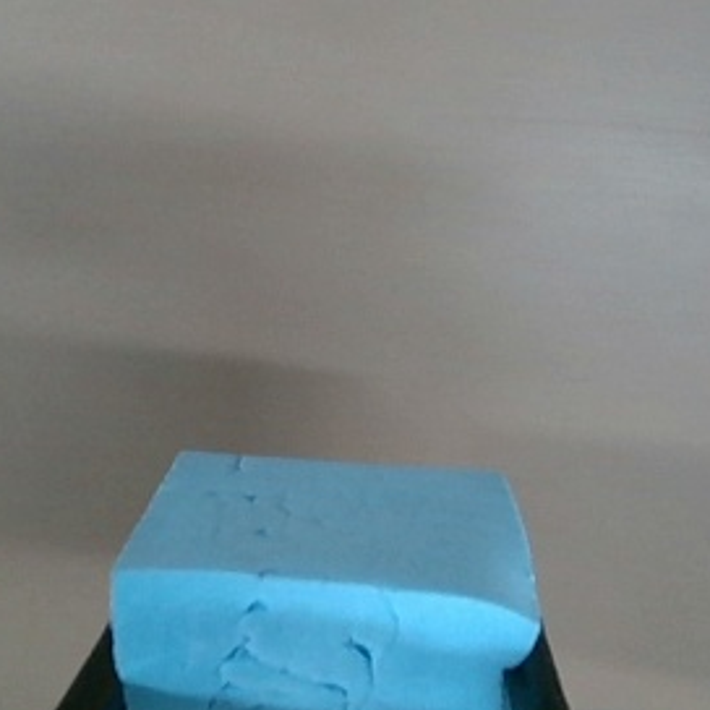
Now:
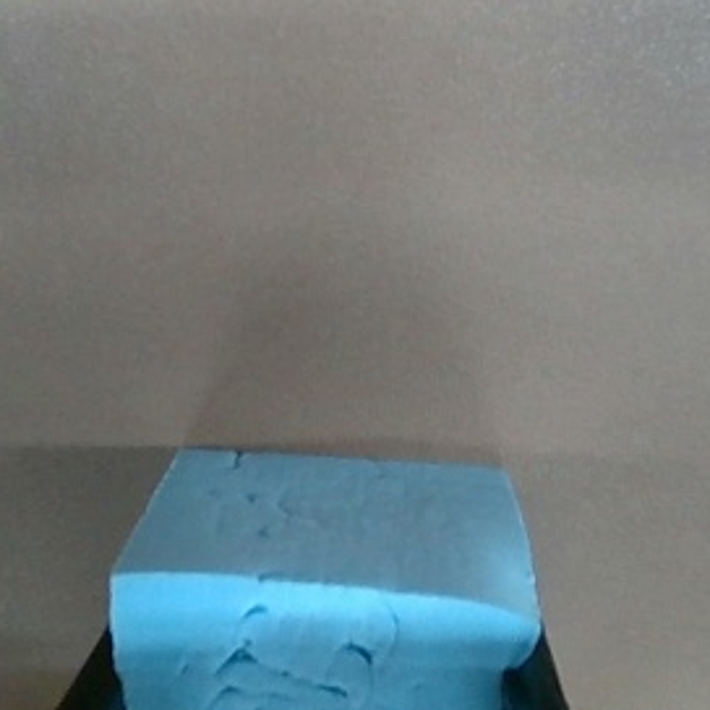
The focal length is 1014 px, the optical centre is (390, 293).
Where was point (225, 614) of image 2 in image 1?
moved
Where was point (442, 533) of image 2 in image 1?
moved
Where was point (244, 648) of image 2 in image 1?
moved
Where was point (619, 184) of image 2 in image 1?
out of view
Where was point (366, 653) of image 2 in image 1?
moved
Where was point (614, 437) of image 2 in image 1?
out of view
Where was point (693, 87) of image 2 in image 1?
out of view
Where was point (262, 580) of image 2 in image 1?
moved
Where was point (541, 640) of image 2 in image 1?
on the gripper
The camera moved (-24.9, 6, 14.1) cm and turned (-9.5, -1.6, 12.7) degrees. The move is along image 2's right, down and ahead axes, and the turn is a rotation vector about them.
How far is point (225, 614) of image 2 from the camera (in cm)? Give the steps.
Match in image 1: it moved, so can't triangulate
Depth by eye ~ 13.3 cm
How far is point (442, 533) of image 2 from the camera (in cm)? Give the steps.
Match in image 1: it moved, so can't triangulate
Depth by eye ~ 15.5 cm
